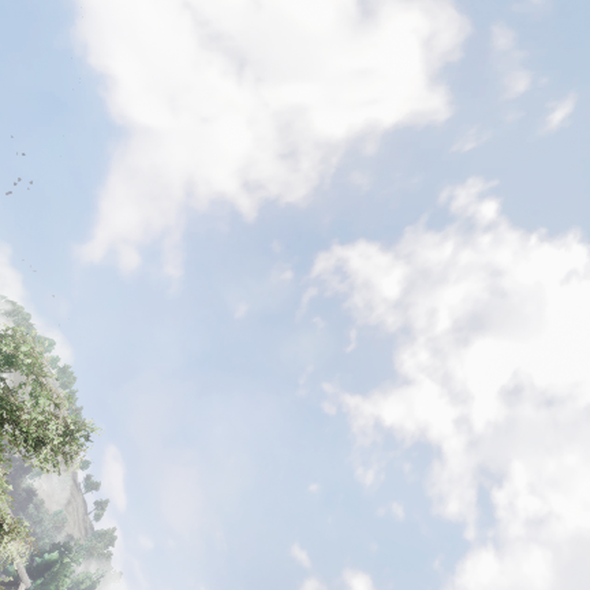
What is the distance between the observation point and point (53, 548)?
122ft

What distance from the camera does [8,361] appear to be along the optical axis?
486 centimetres

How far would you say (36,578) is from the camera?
28255 millimetres

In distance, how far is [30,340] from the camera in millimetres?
4994

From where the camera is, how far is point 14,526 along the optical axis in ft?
21.4
